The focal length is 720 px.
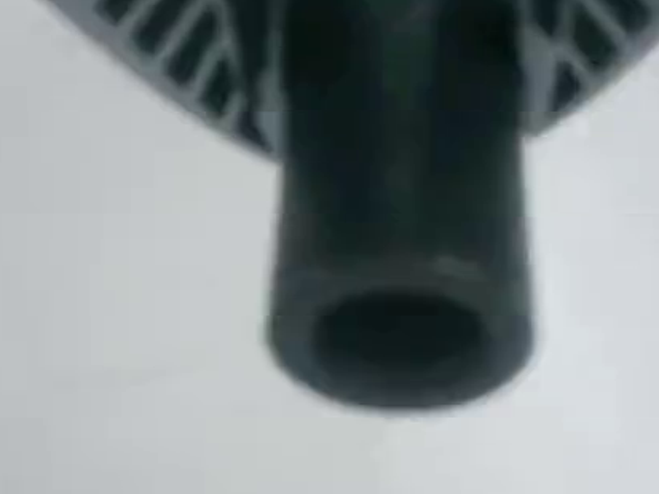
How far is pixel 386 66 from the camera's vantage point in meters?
0.113

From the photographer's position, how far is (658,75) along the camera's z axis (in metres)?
0.186

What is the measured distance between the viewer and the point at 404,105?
0.359 feet

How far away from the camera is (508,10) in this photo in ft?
0.411

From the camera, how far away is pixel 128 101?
191 millimetres

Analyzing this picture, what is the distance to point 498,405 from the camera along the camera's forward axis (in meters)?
0.230

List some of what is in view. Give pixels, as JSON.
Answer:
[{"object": "black sleeve", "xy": [398, 249]}]
